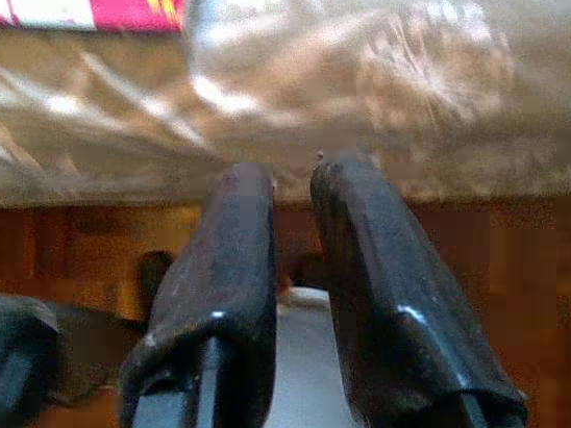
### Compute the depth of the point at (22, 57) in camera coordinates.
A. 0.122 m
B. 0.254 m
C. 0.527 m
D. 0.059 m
B

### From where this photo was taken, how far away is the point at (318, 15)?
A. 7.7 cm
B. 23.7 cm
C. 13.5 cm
B

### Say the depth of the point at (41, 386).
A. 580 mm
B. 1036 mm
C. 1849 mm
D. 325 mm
D

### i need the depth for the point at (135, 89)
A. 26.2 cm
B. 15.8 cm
A

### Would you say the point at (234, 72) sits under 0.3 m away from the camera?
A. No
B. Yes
B

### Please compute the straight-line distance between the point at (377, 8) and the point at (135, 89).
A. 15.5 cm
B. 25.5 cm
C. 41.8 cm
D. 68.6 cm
A

